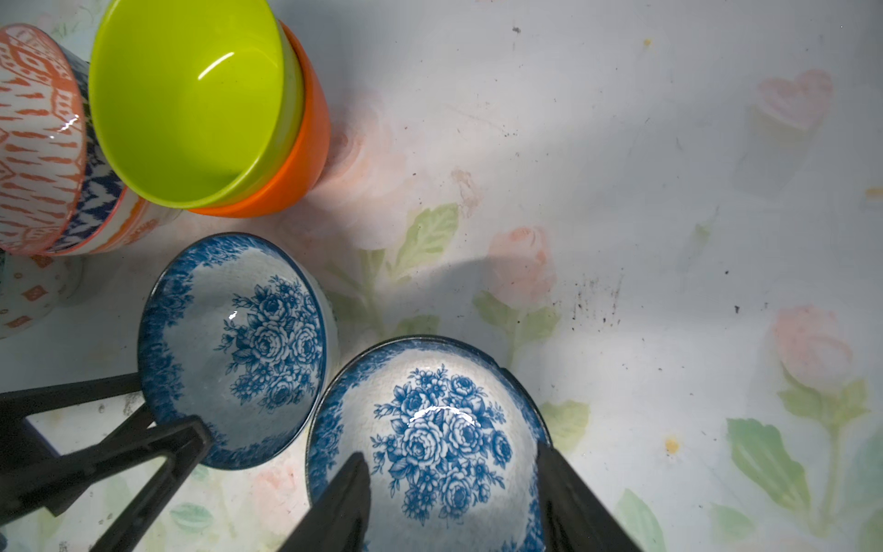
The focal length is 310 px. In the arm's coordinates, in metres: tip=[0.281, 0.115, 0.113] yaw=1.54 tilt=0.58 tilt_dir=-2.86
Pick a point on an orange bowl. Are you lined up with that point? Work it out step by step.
Orange bowl: pixel (295, 179)
Where the gripper would land: (476, 392)
Gap right in the image: about -0.096 m
Gap up in the image: about 0.112 m
Image right, in the arm's axes = (cos(yaw), sin(yaw)) = (cos(1.54), sin(1.54)) = (0.031, 1.000)
Image up, in the arm's axes = (-sin(yaw), cos(yaw)) = (-1.000, 0.031)
Move = gap right * image right + gap up * image up = -0.096 * (0.031, 1.000) + 0.112 * (-1.000, 0.031) = (-0.115, -0.093) m
New position = tip + move = (0.281, 0.115) + (-0.115, -0.093) = (0.166, 0.022) m
Length of the move = sqrt((-0.115)^2 + (-0.093)^2) = 0.148 m
Lined up (within 0.02 m)? 0.148 >= 0.02, so no
